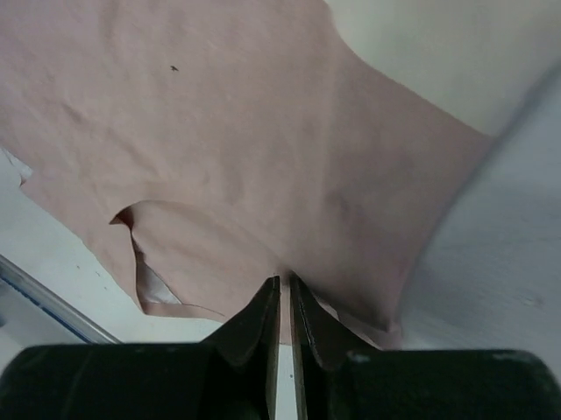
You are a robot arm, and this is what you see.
Distance of the point at column 166, row 53 from the lens? Measure in inches. Roughly is fine.
Answer:
4 in
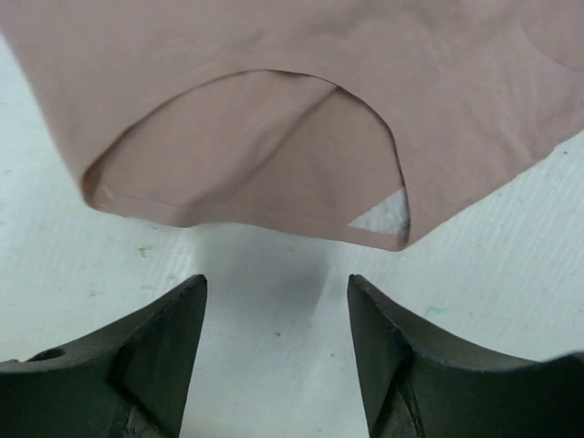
Distance of the point at column 252, row 147 from the lens? Measure in inches. Roughly is fine.
Answer:
6 in
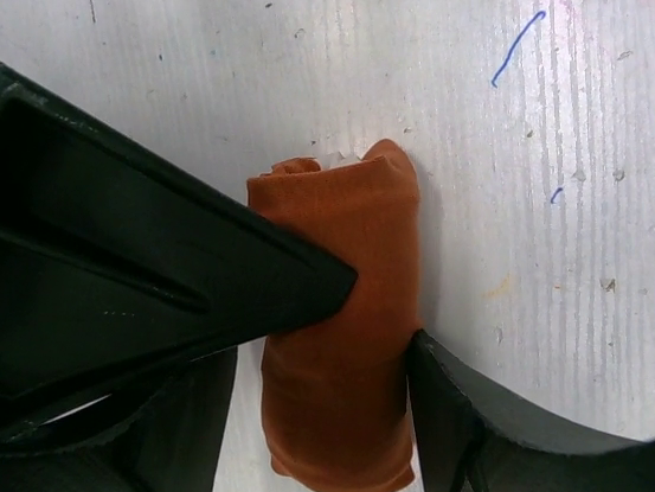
Distance of the point at column 65, row 211 from the lens? Measure in inches. Roughly is fine.
Answer:
3 in
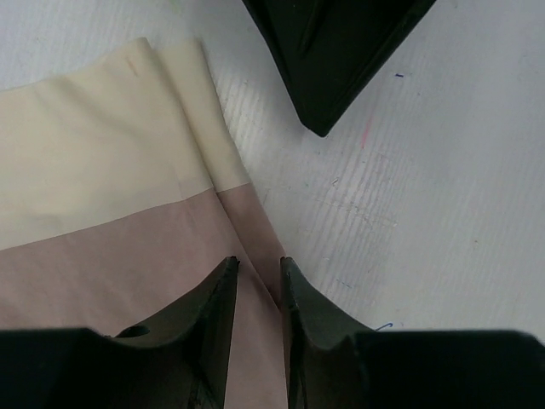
Distance of the point at column 503, row 25 from the lens? Measure in inches. Roughly is fine.
Answer:
6 in
